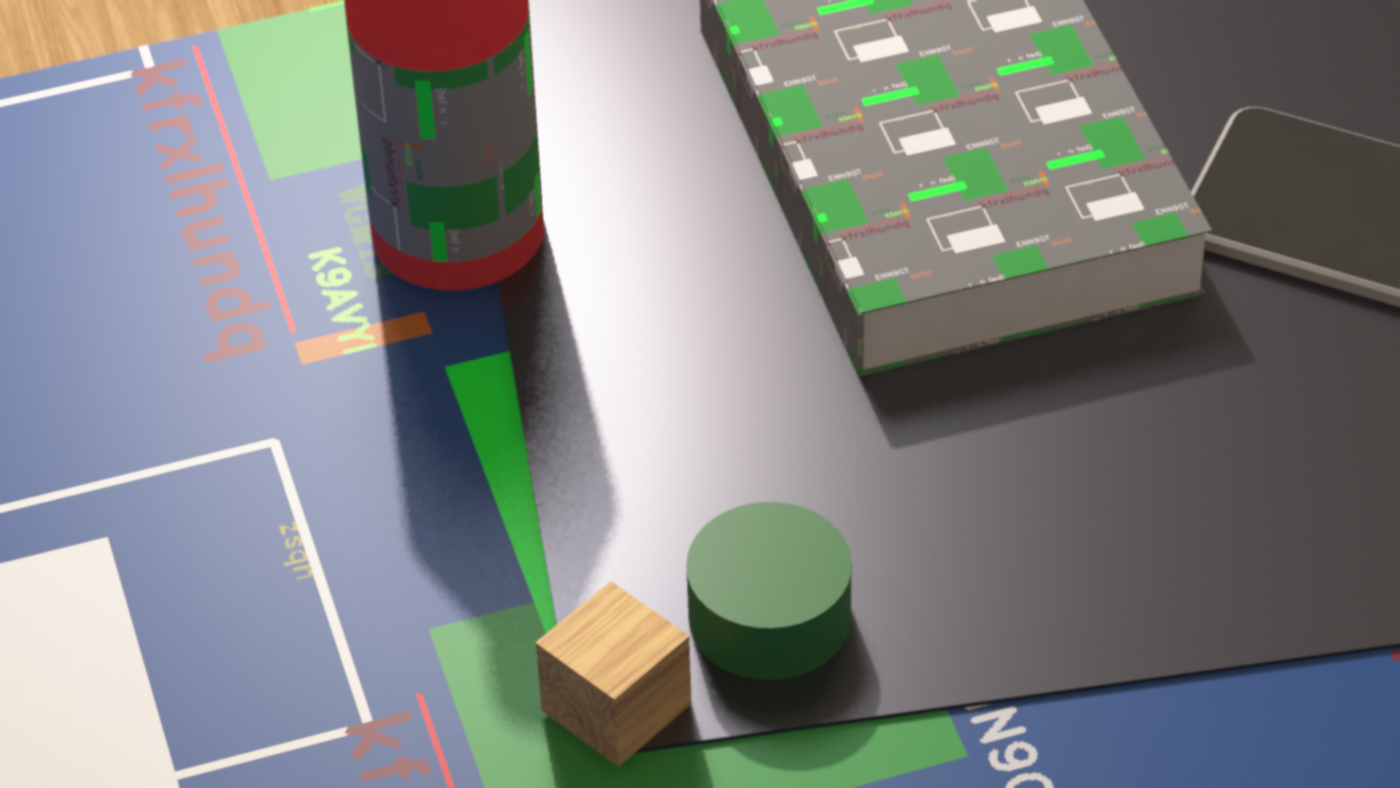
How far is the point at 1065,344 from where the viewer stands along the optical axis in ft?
4.748

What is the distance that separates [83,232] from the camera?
1.501m

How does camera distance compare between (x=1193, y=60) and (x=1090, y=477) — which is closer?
(x=1090, y=477)

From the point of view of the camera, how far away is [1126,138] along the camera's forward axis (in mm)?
1472

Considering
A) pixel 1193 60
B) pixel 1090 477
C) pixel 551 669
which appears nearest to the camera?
pixel 551 669

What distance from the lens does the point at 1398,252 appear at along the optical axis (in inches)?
57.64

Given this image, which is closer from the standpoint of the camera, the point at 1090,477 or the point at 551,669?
the point at 551,669

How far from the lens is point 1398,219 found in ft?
4.842

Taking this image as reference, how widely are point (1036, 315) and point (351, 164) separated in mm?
275

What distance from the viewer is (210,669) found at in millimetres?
1354

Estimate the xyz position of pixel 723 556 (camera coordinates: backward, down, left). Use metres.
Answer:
(-1.344, 0.055, -0.008)

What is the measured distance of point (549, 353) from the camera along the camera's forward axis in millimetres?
1450

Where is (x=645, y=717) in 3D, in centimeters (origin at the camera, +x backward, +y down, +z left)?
(-131.6, 10.8, 1.8)

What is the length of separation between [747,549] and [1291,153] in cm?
29.7

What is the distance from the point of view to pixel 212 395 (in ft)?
4.731

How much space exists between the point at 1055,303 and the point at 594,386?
0.171m

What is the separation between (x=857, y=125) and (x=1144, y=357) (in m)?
0.140

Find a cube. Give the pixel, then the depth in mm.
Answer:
[614,673], 1300 mm
